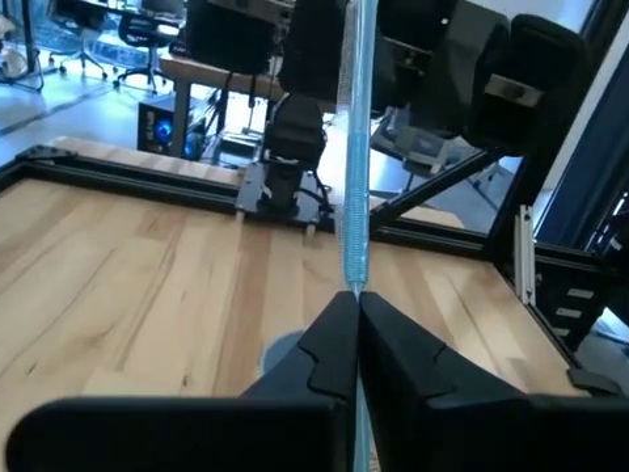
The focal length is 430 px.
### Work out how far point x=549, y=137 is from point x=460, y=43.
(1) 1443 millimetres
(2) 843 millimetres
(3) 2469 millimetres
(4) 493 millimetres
(4) 493 millimetres

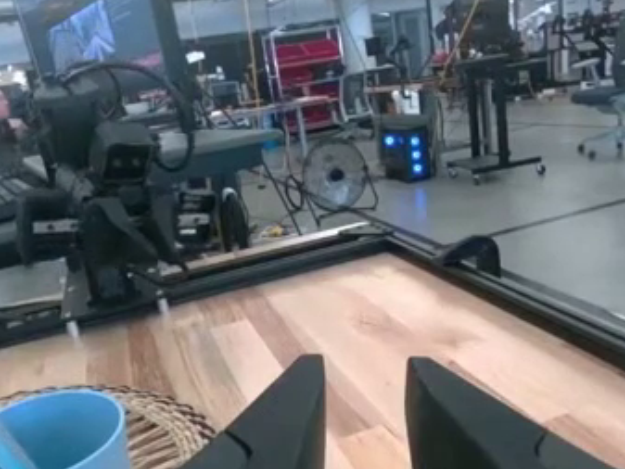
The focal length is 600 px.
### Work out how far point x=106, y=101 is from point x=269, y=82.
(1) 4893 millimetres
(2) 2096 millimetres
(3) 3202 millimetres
(1) 4893 millimetres

